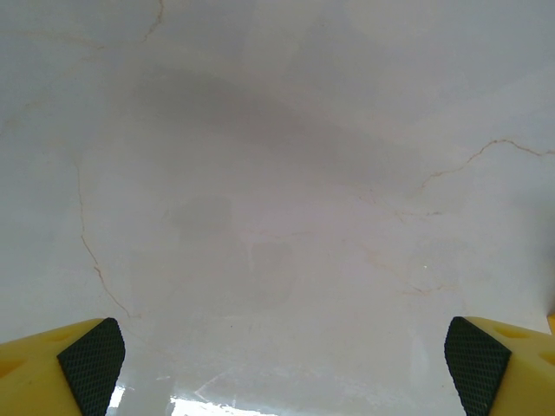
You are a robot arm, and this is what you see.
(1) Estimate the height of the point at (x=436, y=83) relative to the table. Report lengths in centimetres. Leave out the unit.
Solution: 0.0
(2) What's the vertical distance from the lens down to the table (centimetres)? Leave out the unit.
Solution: 18.7
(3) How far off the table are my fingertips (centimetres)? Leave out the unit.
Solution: 9.5
